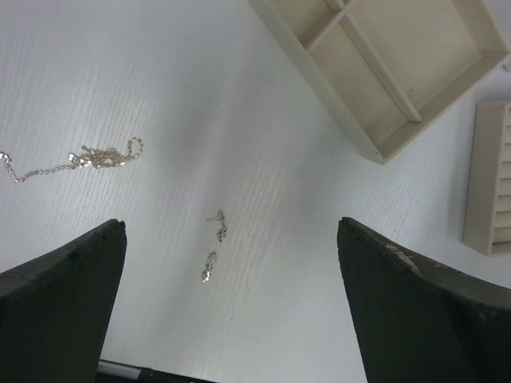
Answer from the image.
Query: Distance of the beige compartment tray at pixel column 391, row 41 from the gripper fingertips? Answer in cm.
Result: 22.5 centimetres.
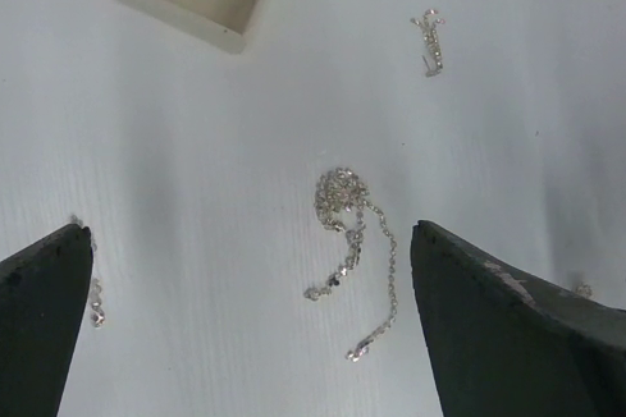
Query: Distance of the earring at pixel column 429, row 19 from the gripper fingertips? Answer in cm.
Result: 24.4 centimetres.
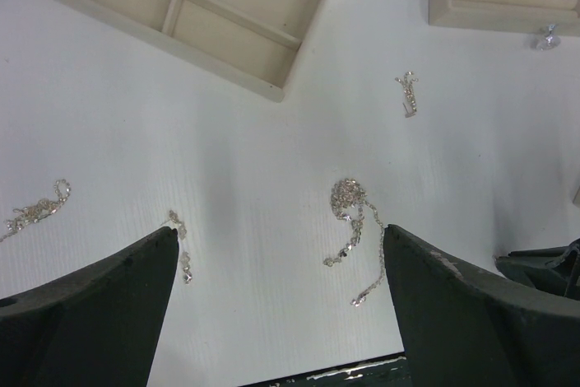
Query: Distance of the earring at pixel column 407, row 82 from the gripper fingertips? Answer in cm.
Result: 23.9 centimetres.
